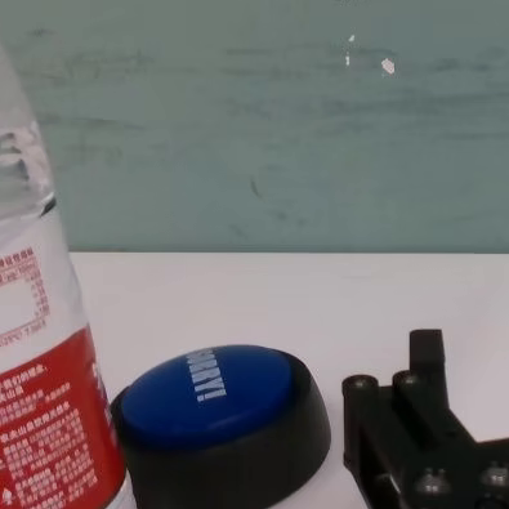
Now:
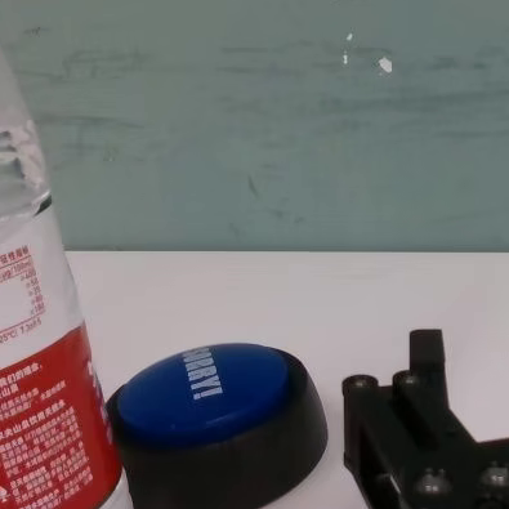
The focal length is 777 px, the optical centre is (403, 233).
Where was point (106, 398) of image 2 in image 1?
[110, 400]
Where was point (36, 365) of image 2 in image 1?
[41, 367]
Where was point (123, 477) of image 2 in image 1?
[127, 479]
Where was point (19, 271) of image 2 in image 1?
[24, 272]
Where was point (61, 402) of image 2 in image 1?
[65, 404]
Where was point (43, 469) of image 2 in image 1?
[47, 471]
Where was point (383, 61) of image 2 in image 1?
[385, 62]
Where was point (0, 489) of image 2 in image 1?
[5, 491]
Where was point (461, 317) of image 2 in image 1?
[464, 319]
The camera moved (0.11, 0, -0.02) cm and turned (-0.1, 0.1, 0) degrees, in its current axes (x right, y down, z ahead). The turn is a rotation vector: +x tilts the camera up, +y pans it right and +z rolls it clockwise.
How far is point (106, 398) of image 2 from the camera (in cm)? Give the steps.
Same point in image 1: (110, 400)
Lens distortion: small
Without the rotation = (110, 400) rotated by (0.1, -0.1, 0) degrees = (109, 399)
Disparity in x = 109 - 106 = 3 px, too small to triangulate
Depth by eye ≈ 37.3 cm
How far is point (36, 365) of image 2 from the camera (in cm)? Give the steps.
Same point in image 1: (41, 367)
Lens distortion: small
Without the rotation = (41, 367) rotated by (0.1, -0.1, 0) degrees = (39, 366)
Disparity in x = 39 - 36 = 3 px, too small to triangulate
Depth by eye ≈ 21.0 cm
